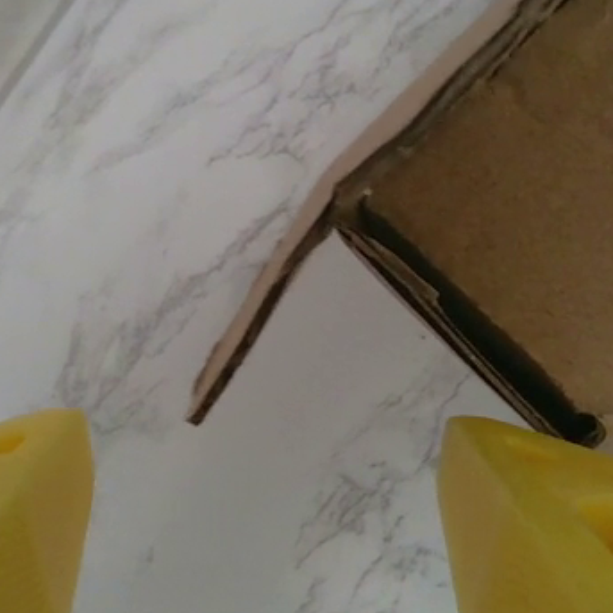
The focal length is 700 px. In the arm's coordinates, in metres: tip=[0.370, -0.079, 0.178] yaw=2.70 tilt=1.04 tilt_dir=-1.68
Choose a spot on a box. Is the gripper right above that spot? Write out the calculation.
Box: at (594, 199)
Where the gripper would land: (516, 514)
Error right in the image ≈ 0.046 m
Error up in the image ≈ 0.029 m
Image right, in the arm's axes = (cos(yaw), sin(yaw)) = (cos(2.70), sin(2.70)) = (-0.904, 0.427)
Image up, in the arm's axes = (-sin(yaw), cos(yaw)) = (-0.427, -0.904)
Move = error right · image right + error up · image up = 0.046 · (-0.904, 0.427) + 0.029 · (-0.427, -0.904) = (-0.054, -0.007) m
New position = tip + move = (0.370, -0.079) + (-0.054, -0.007) = (0.316, -0.086) m
Distance to move = √((-0.054)² + (-0.007)²) = 0.054 m
Lined up (within 0.02 m)? 0.054 ≥ 0.02, so no
